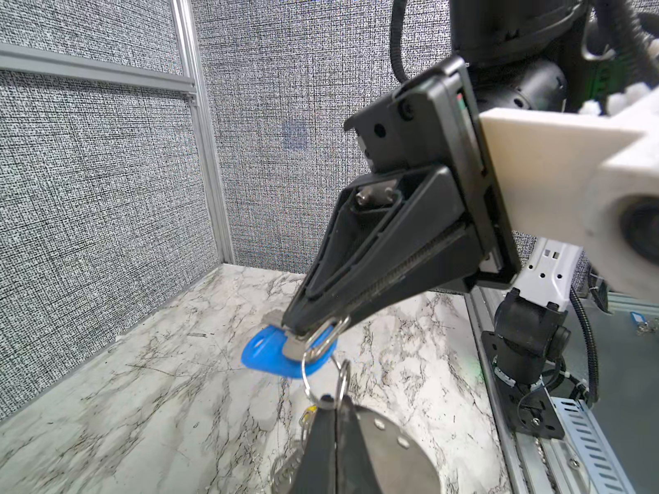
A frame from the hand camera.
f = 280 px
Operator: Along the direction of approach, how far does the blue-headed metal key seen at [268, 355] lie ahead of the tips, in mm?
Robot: 18 mm
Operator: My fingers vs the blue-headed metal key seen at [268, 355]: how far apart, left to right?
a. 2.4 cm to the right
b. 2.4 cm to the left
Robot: b
